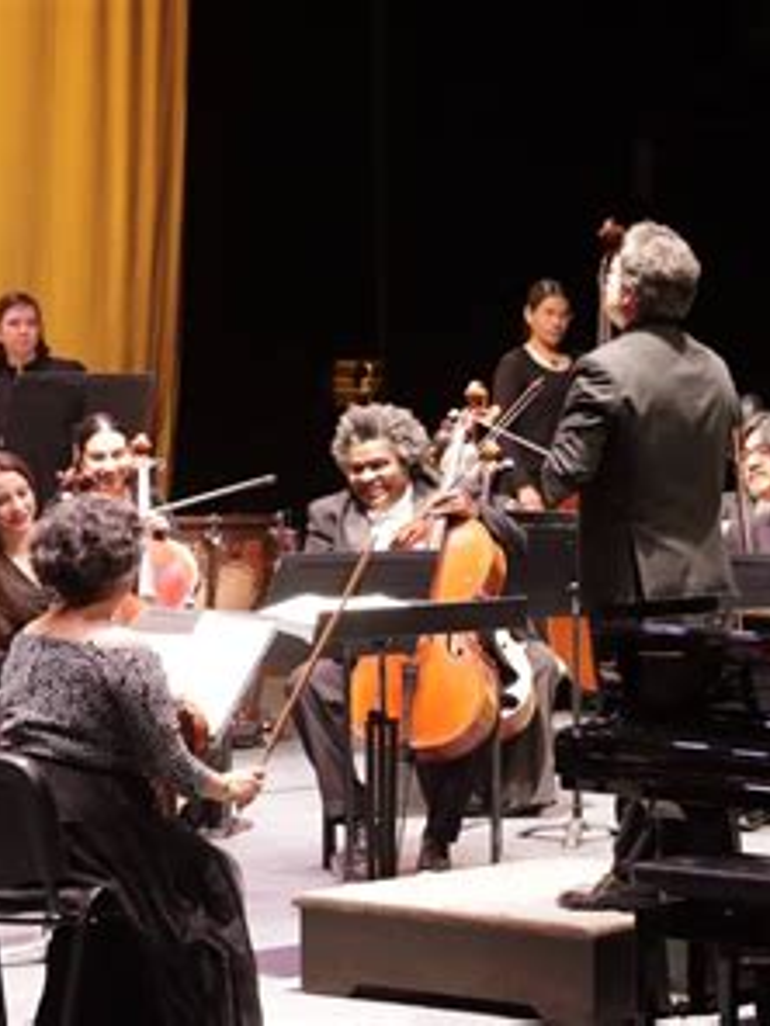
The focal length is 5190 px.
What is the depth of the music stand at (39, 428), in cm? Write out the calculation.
Edges: (56, 370), (43, 501)
Real size ≈ 37.4 cm
Size in pixels = sqrt((56 - 43)^2 + (501 - 370)^2) = 132 px
Distance = focal length * real size / size in pixels = 5190 * 37.4 / 132 = 1470.5 cm
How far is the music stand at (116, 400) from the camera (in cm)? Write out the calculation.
Edges: (85, 403), (157, 403)
Real size ≈ 20.4 cm
Size in pixels = 157 - 85 = 72 px
Distance = focal length * real size / size in pixels = 5190 * 20.4 / 72 = 1470.5 cm
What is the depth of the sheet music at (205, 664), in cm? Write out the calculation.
Edges: (134, 628), (277, 628)
Real size ≈ 24.5 cm
Size in pixels = 277 - 134 = 143 px
Distance = focal length * real size / size in pixels = 5190 * 24.5 / 143 = 889.2 cm
